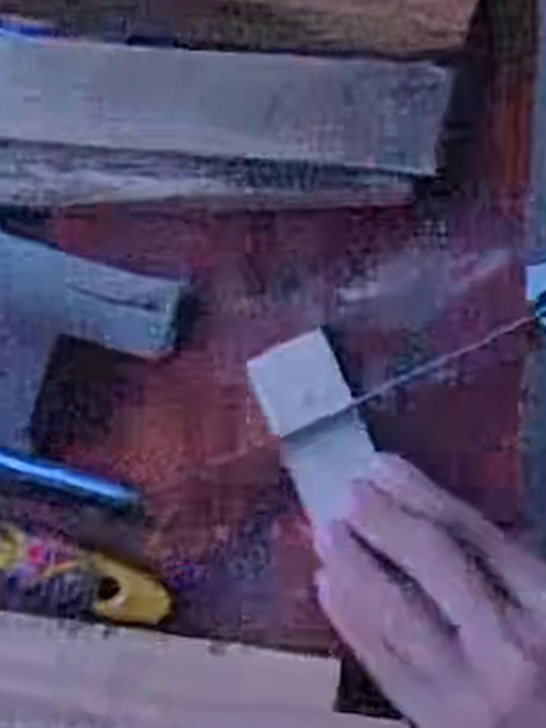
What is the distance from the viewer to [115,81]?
0.49 m

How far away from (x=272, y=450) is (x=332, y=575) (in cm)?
5.2

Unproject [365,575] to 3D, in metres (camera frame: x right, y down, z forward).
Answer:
(0.033, 0.077, 0.465)

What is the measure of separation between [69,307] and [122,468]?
0.214ft

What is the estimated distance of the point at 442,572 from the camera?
456 millimetres

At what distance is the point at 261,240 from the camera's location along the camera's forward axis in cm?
49.7

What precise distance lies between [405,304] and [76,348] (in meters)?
0.13

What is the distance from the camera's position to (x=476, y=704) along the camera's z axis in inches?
17.16

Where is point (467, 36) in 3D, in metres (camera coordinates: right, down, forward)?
(0.074, -0.126, 0.497)

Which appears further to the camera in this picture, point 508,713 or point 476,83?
point 476,83

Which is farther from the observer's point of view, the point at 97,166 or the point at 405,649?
the point at 97,166

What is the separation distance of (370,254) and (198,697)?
18.1 centimetres

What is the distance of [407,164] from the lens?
498 millimetres

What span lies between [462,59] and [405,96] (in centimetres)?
2.5

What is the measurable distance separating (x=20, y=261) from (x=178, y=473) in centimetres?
10.2

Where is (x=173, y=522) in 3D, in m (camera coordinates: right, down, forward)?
(-0.038, 0.060, 0.477)

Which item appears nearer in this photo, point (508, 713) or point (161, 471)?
point (508, 713)

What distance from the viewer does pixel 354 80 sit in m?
0.50

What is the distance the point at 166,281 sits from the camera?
1.614 feet

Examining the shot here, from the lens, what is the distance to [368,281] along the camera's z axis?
19.49 inches

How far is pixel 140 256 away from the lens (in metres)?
0.49
